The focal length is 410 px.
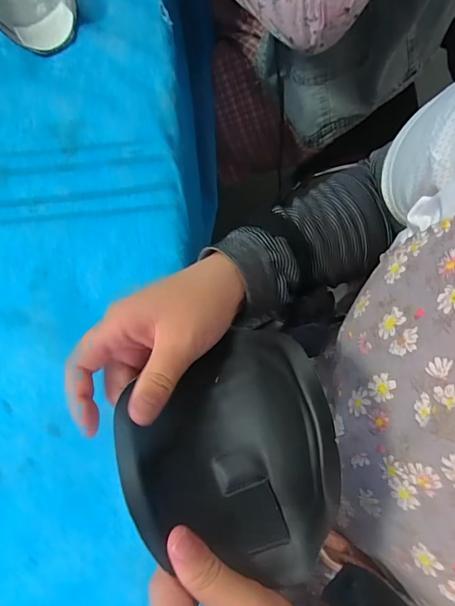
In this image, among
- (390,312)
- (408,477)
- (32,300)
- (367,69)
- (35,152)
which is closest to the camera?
(408,477)

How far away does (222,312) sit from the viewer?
26.3 cm

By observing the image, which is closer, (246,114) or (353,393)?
(353,393)

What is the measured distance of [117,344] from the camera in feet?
0.820

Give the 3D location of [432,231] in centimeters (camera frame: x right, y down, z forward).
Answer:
(12.1, -4.1, 24.3)

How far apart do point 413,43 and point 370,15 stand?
0.310ft

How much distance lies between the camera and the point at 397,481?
9.19 inches

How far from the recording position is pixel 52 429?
32.7 centimetres

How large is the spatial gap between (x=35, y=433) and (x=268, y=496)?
0.696 feet

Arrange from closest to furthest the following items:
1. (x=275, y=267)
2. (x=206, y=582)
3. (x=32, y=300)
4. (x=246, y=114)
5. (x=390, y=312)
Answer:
(x=206, y=582) < (x=390, y=312) < (x=275, y=267) < (x=32, y=300) < (x=246, y=114)

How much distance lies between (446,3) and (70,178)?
0.567 metres

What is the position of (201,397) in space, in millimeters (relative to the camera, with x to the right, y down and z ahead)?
(-17, 61, 256)

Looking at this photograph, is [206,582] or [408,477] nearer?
[206,582]

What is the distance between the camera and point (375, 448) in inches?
9.90

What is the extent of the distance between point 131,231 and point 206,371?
0.189 metres

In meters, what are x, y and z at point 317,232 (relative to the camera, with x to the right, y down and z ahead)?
(0.074, -0.056, 0.339)

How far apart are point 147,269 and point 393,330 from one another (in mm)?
225

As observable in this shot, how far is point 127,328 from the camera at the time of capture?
24.6cm

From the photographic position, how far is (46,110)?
1.428 ft

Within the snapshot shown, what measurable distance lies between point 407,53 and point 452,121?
0.486 meters

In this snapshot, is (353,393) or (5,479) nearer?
(353,393)

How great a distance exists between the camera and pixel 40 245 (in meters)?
0.388

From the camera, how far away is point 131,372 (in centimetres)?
26.6
